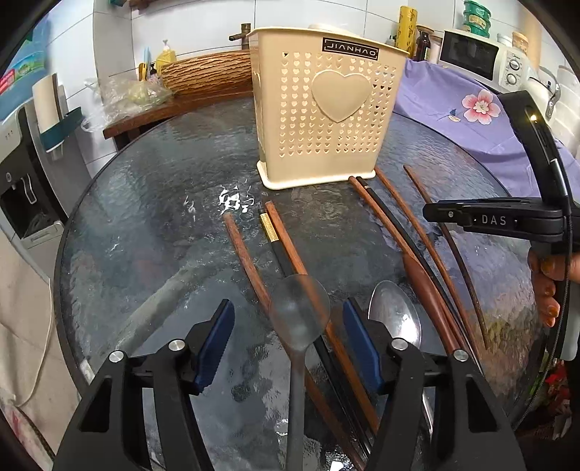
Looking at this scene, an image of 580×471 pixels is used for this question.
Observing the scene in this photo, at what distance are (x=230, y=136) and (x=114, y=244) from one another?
242 mm

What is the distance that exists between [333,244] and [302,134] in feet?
0.330

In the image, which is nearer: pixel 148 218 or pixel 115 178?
pixel 148 218

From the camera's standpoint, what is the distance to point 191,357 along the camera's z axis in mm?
69

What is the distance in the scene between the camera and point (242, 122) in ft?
1.193

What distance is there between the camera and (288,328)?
11.9 cm

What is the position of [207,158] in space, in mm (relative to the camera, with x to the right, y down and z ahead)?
(-110, -113, 268)

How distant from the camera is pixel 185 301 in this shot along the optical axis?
0.455ft

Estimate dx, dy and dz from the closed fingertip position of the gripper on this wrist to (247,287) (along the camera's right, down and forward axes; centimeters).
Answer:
(-2.9, -0.5, 1.8)

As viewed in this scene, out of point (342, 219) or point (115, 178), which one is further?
point (115, 178)

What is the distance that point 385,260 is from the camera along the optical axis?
0.546 ft

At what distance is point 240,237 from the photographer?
0.175 m

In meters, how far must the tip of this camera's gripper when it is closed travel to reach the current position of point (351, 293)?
0.046

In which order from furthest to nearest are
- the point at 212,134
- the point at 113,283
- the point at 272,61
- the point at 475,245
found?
the point at 212,134 > the point at 475,245 > the point at 113,283 > the point at 272,61

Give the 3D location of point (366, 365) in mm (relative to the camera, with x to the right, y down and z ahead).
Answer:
(29, 47, 73)

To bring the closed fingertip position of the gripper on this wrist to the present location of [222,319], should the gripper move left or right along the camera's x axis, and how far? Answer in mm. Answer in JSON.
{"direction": "left", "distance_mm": 33}

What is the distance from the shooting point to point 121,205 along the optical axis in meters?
0.207

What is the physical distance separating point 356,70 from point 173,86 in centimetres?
70.9

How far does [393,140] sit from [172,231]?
0.381m

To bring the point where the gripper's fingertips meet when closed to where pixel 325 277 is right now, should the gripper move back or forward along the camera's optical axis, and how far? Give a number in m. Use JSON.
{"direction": "forward", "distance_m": 0.024}

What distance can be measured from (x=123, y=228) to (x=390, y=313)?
0.247 meters

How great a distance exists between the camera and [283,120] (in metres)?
0.166

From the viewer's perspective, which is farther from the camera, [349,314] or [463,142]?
[463,142]

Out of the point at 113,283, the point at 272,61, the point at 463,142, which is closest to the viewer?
the point at 272,61

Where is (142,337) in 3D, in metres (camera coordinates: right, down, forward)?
(-0.101, 0.064, 0.118)

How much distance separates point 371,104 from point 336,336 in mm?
198

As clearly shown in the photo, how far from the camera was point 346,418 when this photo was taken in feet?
0.301
